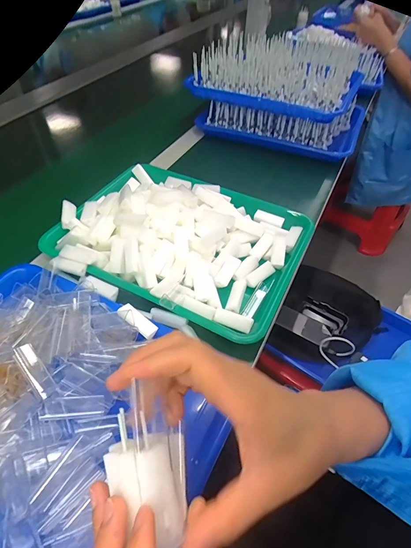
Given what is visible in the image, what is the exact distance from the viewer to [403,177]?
4.047 ft

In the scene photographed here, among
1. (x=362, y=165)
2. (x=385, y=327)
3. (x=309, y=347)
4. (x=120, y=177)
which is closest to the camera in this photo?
(x=120, y=177)

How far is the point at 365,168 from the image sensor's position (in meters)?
1.301

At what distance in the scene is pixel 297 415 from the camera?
7.67 inches

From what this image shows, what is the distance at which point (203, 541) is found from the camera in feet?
0.544

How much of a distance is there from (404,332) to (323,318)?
17.0 cm

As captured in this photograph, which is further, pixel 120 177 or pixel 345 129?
pixel 345 129

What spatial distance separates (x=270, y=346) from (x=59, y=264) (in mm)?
428

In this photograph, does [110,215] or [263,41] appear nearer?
[110,215]

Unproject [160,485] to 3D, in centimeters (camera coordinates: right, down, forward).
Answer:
(-2.4, 11.4, 17.7)

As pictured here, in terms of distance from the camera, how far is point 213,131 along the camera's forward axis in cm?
71.3

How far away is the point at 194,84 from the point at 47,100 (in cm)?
84.8

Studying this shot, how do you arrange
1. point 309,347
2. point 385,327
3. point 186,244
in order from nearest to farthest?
point 186,244, point 309,347, point 385,327

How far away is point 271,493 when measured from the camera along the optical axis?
0.586 feet

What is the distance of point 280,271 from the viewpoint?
1.488 feet

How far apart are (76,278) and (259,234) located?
0.850ft

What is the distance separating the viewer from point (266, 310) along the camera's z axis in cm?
39.7

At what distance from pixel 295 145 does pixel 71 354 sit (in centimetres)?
55.8

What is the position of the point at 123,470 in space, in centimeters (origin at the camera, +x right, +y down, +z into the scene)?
(-4.4, 10.6, 17.7)

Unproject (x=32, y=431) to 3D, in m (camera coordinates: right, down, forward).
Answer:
(-0.157, 0.143, 0.297)

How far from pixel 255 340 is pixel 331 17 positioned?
211.0 cm

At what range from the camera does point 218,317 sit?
388mm

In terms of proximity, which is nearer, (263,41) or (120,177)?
(120,177)
